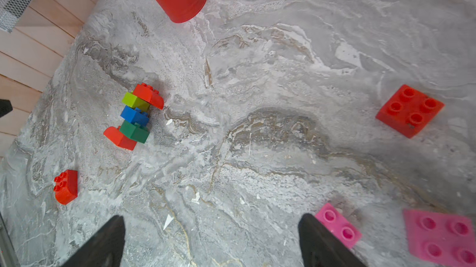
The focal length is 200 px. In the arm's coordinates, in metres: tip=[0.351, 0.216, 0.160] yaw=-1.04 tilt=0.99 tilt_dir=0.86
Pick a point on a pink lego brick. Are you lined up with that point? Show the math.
Pink lego brick: at (440, 235)
Spot straight below the gripper: (276, 221)
Error right in the image: about 0.121 m
Error up in the image: about -0.006 m
Image right, in the arm's axes = (cos(yaw), sin(yaw)) = (cos(-1.04), sin(-1.04)) = (0.506, -0.862)
Image up, in the arm's axes = (-sin(yaw), cos(yaw)) = (0.862, 0.506)
Move = error right * image right + error up * image up = 0.121 * (0.506, -0.862) + (-0.006) * (0.862, 0.506) = (0.056, -0.107) m
Target = tip + move = (0.351, 0.216) + (0.056, -0.107) = (0.407, 0.109) m
Distance to move = sqrt(0.056^2 + (-0.107)^2) = 0.121 m
Lined up (within 0.02 m)? 0.121 >= 0.02, so no
